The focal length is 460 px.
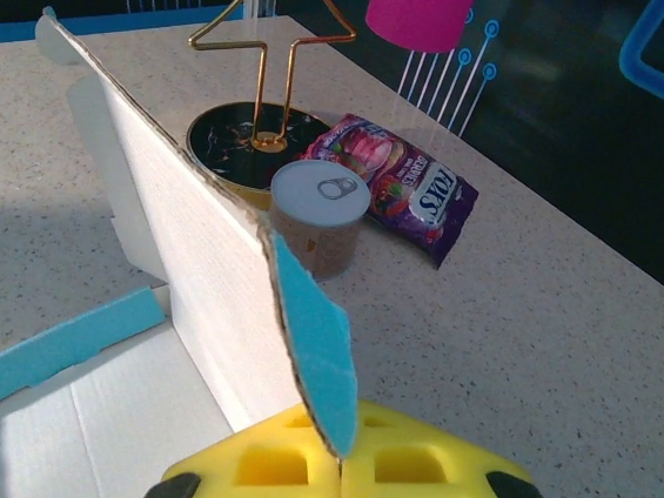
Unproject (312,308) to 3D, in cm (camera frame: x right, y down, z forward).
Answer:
(-0.3, 0.9, 6.8)

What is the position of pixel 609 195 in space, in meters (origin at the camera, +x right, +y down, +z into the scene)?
(0.281, -0.054, 0.461)

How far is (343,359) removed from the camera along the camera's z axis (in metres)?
0.071

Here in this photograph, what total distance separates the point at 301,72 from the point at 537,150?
0.315m

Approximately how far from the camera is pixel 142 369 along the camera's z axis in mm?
272

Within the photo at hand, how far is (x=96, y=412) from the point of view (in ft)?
0.831

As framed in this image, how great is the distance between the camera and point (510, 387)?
33.1 cm

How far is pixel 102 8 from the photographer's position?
644 millimetres

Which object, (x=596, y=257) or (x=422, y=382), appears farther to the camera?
(x=596, y=257)

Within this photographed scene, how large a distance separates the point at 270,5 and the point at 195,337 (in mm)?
675

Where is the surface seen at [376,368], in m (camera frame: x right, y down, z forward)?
(0.031, 0.084, 0.322)

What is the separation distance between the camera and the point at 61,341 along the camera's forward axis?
0.258 metres

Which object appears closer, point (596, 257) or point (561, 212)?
point (596, 257)

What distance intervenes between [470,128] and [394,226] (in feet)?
0.742

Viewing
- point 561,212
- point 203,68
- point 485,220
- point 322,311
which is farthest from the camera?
point 203,68

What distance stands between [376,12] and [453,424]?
0.319m

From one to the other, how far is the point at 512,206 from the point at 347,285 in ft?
0.754

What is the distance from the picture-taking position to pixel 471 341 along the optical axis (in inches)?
13.91

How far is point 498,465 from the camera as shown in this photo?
64 mm

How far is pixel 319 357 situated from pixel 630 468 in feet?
1.110

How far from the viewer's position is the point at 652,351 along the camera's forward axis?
0.380 meters

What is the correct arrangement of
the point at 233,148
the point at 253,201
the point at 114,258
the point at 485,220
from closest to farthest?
the point at 114,258 → the point at 253,201 → the point at 233,148 → the point at 485,220

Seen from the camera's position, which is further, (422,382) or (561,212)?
(561,212)
